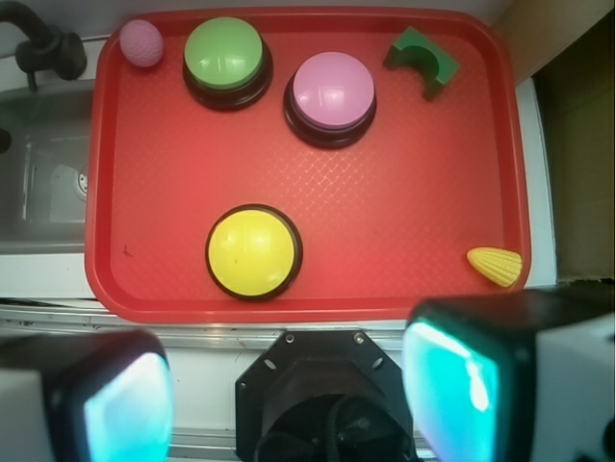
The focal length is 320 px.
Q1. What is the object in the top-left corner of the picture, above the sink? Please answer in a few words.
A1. A black faucet

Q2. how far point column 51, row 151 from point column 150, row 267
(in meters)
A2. 0.167

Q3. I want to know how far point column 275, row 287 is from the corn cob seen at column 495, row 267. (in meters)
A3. 0.198

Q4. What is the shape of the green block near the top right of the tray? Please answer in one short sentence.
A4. The green block is shaped like an arch.

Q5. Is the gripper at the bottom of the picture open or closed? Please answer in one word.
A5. Open

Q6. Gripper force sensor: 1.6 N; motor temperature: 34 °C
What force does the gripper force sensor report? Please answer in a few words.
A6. 1.6 N

